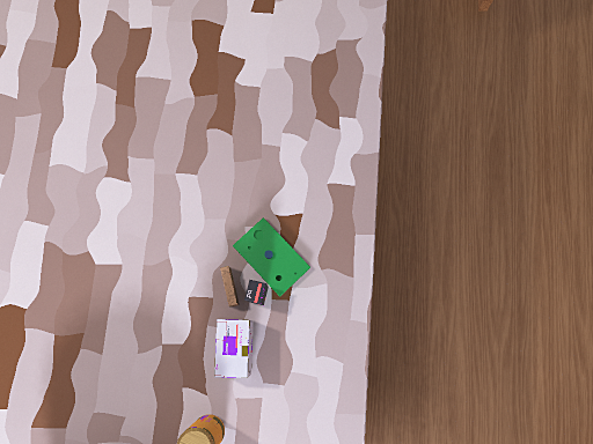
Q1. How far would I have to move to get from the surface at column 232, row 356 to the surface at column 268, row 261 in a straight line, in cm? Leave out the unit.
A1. 17.5

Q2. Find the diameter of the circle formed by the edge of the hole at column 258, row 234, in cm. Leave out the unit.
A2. 1.8

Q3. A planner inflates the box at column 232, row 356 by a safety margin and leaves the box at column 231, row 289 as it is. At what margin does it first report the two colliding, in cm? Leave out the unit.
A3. 2.2

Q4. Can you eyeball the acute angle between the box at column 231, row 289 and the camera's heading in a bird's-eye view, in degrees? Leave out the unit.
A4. 15

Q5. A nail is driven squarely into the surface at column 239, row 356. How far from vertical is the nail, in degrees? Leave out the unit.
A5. 0

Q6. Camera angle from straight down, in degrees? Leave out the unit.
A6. 11

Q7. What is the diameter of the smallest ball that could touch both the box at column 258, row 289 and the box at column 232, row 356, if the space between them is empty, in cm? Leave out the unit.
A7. 2.9

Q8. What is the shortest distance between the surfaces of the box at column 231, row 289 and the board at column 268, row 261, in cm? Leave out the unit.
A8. 2.8

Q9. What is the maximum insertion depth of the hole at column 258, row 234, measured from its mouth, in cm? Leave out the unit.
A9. 0.5

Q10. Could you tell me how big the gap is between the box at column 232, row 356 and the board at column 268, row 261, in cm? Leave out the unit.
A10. 6.0

